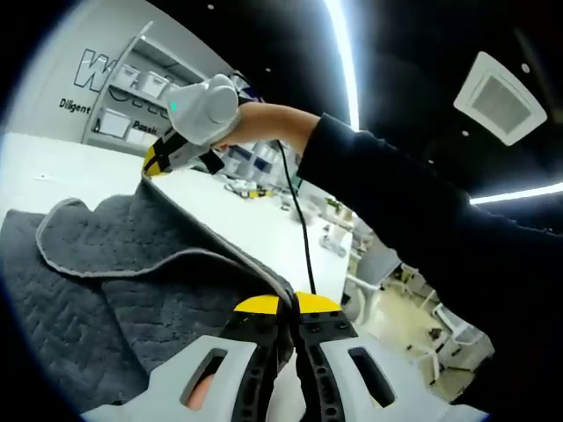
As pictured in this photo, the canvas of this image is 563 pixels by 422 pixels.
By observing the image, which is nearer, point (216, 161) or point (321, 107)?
point (216, 161)

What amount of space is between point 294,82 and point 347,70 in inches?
58.21

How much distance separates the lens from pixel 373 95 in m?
2.435

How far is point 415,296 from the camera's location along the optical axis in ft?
10.022

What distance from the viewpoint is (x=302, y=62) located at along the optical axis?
2267mm

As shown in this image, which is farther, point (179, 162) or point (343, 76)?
point (343, 76)

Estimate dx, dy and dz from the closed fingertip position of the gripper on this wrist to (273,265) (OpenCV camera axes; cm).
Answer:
(-2.2, 6.6, 26.5)

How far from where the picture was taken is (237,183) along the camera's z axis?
109.3 cm

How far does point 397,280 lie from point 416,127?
3.146 meters

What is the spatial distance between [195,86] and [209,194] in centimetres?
65.4

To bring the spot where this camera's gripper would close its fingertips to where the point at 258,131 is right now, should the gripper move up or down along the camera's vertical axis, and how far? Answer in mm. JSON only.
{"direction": "up", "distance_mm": 153}

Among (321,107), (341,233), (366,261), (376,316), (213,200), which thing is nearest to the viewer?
(213,200)

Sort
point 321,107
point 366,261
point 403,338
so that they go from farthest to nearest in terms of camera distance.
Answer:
1. point 321,107
2. point 403,338
3. point 366,261

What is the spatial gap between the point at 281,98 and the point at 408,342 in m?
4.918

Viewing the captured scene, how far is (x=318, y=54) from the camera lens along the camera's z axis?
1958 mm

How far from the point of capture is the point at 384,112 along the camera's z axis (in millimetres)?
2724

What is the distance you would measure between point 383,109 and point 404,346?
11.849 feet

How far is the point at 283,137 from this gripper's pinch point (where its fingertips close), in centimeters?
18.3

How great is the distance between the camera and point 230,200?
2.665 ft

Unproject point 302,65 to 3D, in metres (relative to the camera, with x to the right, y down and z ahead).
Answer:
(0.285, -2.347, 2.336)

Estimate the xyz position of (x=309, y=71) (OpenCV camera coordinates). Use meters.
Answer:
(0.410, -2.316, 2.458)

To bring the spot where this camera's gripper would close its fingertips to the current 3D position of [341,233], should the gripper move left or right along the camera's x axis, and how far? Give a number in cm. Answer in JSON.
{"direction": "right", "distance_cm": 27.9}

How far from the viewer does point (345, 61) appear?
1578mm

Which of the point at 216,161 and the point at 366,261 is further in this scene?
the point at 366,261

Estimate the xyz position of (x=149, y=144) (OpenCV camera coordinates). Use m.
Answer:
(-1.752, -0.863, 1.856)

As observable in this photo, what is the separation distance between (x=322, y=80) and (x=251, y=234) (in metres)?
3.208

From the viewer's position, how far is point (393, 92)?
6.824 feet
